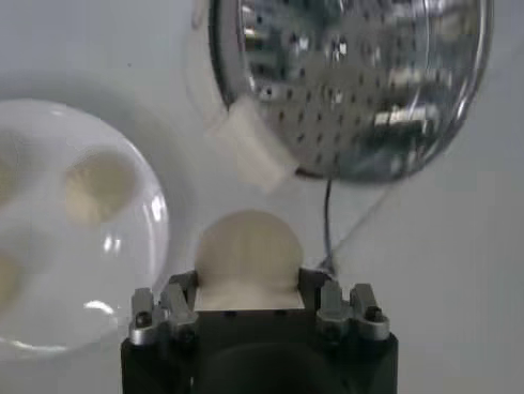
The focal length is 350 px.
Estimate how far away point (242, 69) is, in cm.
32.7
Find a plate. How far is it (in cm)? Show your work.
Location: (86, 264)
Edges: (32, 100), (32, 357)
Size in the image = 357 - 100 = 257 px
True size: about 32.3 cm
Distance = focal length * true size / size in the image = 350 * 32.3 / 257 = 44.0 cm
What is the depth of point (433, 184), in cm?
67.8
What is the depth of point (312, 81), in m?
0.382
